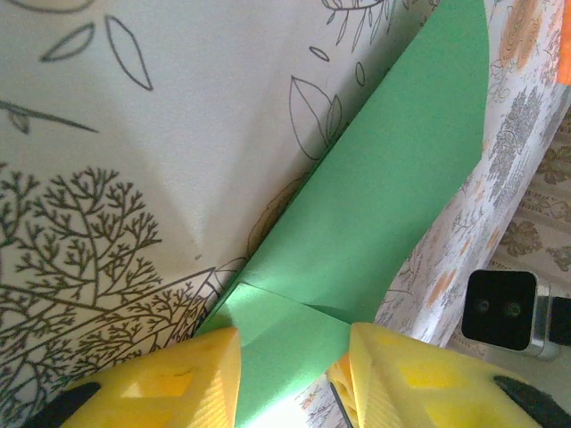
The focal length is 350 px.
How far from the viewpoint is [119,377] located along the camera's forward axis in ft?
0.215

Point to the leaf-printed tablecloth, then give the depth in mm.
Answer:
[134,134], 54 mm

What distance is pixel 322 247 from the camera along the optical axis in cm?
10.3

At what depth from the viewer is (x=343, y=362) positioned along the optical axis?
5.82 inches

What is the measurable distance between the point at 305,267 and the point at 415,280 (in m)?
0.161

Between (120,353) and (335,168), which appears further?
(335,168)

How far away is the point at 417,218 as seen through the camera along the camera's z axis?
0.131 m

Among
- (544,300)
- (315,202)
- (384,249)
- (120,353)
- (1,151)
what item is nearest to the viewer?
(1,151)

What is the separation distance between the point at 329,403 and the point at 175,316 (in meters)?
0.159

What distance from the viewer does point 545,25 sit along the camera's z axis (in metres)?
0.220

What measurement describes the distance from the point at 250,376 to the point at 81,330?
0.182ft

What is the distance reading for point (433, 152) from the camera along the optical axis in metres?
0.121

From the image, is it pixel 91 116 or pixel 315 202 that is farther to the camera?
pixel 315 202

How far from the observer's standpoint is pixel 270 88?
0.071m

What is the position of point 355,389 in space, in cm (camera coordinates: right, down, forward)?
(1.7, 4.5, 8.9)

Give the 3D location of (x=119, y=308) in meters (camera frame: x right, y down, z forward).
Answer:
(-0.032, 0.018, 0.065)

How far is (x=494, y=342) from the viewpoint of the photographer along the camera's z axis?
0.603ft

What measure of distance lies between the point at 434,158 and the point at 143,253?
4.00 inches
